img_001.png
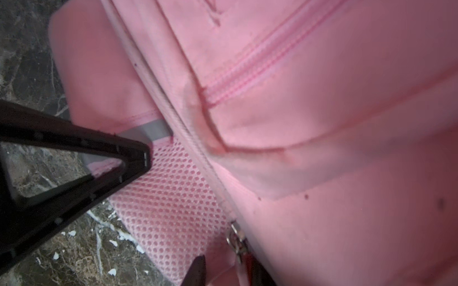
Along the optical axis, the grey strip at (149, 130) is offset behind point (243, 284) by 3 centimetres.
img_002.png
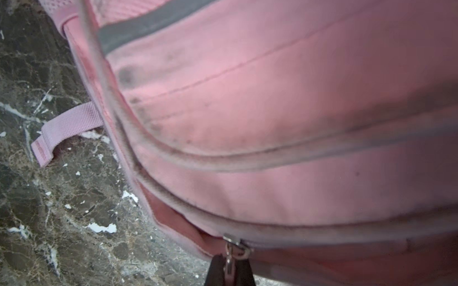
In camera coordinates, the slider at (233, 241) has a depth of 9 centimetres.
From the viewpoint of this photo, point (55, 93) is 19 centimetres away.
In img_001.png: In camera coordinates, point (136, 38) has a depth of 9 centimetres.
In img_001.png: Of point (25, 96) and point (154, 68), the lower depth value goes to point (154, 68).
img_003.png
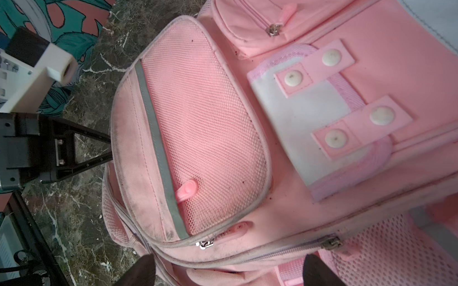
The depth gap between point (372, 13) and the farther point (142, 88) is 7 centimetres.
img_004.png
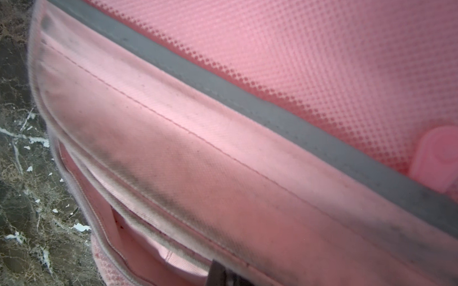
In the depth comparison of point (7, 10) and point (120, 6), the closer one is point (120, 6).
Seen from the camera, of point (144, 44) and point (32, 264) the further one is point (32, 264).
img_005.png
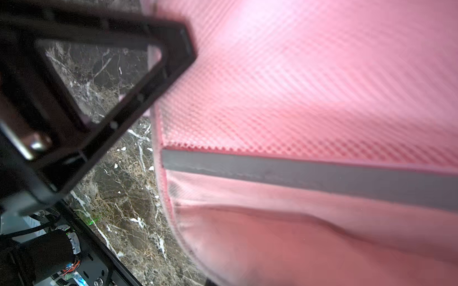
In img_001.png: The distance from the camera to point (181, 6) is 7 centimetres.
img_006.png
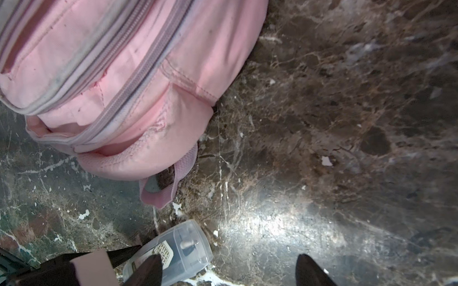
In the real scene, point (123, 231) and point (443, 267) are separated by 30 centimetres, point to point.
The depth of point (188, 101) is 13 centimetres.
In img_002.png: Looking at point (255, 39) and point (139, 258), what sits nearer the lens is point (255, 39).
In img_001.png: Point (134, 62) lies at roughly 10 centimetres from the camera.
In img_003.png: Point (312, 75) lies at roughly 15 centimetres from the camera.
